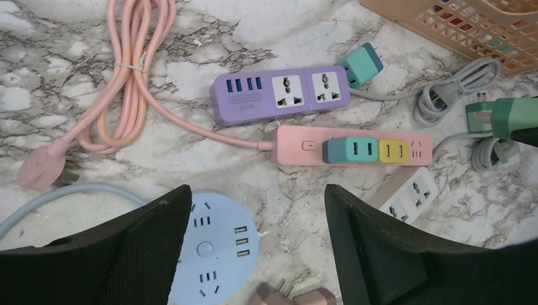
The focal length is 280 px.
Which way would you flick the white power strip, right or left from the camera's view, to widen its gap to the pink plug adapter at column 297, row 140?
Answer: Right.
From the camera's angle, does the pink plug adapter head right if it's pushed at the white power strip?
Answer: Yes.
